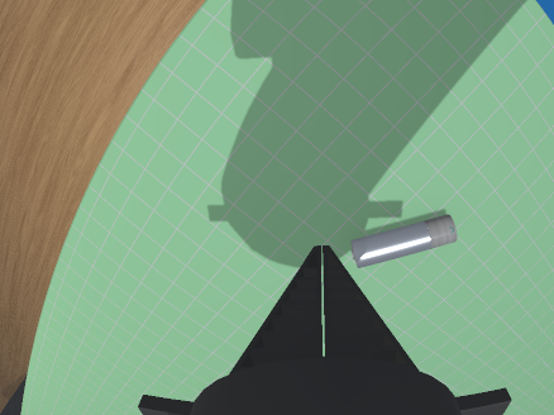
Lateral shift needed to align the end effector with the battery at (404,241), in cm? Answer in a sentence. The side-to-side move that centers the gripper on the battery at (404,241) is 5 cm to the right.
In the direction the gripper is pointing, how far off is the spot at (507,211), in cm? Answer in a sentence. In the gripper's forward direction, the gap from the tips to the spot at (507,211) measures 4 cm.
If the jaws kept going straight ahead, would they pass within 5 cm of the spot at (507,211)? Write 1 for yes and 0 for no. 0
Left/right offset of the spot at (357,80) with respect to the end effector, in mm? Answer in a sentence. Centering the tool tip on the spot at (357,80) calls for a sideways translation of 20 mm to the right.
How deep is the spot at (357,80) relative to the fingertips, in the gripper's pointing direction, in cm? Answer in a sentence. For the fingertips to be even with the spot at (357,80), the arm must advance 4 cm.
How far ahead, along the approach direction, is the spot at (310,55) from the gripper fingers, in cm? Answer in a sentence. Ignoring sideways offset, the spot at (310,55) is ahead of the fingertips along the tool axis by 4 cm.
